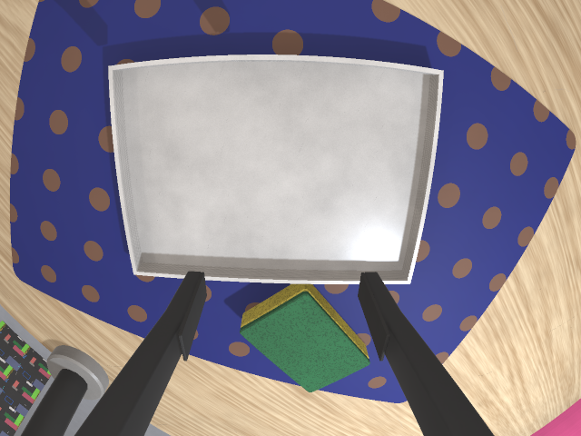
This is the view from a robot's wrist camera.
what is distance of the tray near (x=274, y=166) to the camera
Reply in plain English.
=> From the lens, the tray near (x=274, y=166) is about 24.6cm away.
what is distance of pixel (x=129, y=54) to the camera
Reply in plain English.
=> From the lens, pixel (x=129, y=54) is about 21.1cm away.
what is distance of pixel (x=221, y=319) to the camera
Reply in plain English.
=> From the lens, pixel (x=221, y=319) is about 30.6cm away.
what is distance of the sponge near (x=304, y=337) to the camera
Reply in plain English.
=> From the lens, the sponge near (x=304, y=337) is about 28.0cm away.
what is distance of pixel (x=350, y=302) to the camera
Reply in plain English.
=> From the lens, pixel (x=350, y=302) is about 30.0cm away.
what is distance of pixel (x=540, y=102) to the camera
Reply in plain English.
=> From the lens, pixel (x=540, y=102) is about 22.7cm away.
